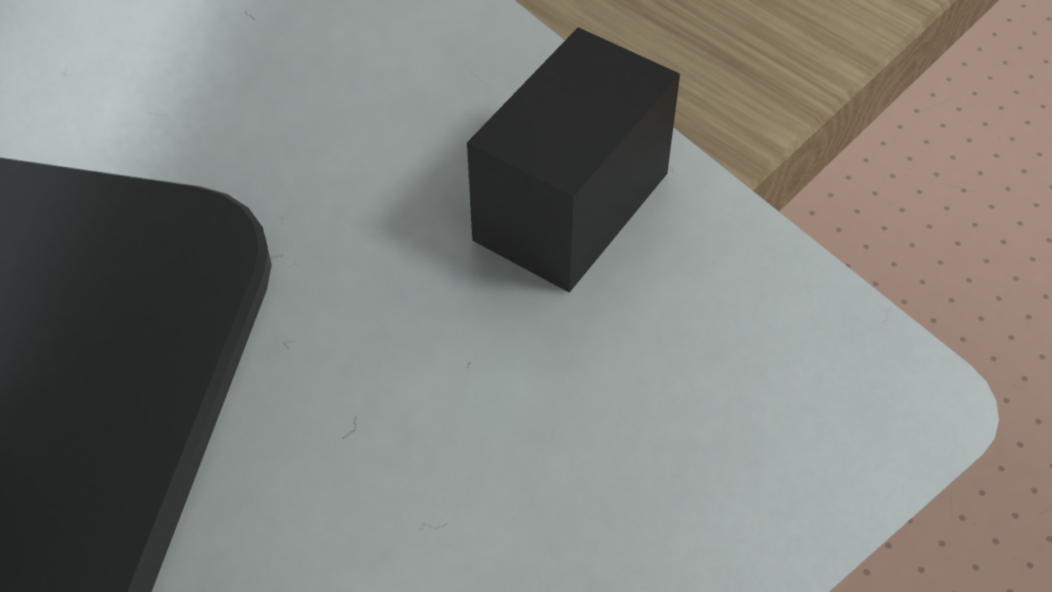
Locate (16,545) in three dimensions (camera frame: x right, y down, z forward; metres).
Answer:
(-0.111, 0.054, 0.283)

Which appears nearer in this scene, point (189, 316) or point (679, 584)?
point (679, 584)

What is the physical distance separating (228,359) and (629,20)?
0.166m

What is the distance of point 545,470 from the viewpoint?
0.305 meters

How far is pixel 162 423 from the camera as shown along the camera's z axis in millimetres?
301

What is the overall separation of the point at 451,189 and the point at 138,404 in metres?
0.103

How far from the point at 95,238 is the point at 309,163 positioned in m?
0.062

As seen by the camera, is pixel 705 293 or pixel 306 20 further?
pixel 306 20

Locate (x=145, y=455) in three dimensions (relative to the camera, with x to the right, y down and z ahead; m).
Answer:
(-0.087, 0.036, 0.296)

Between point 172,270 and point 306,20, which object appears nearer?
point 172,270

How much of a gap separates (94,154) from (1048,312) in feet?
3.311

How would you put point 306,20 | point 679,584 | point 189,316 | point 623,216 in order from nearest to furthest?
point 679,584 < point 189,316 < point 623,216 < point 306,20

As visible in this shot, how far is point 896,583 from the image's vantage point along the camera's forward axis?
1.023 meters

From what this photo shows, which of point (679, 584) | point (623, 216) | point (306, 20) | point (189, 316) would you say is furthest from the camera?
point (306, 20)

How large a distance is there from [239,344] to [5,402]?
5.5 cm

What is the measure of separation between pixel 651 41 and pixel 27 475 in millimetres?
215

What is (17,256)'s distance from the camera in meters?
0.330

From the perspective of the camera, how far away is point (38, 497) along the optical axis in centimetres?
29.0

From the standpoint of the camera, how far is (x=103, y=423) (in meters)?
0.301

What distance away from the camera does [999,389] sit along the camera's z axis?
3.707ft

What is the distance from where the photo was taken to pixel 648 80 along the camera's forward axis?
0.328 m

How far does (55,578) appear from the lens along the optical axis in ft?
0.913

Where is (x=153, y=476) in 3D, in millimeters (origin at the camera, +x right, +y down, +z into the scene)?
(-84, 41, 293)
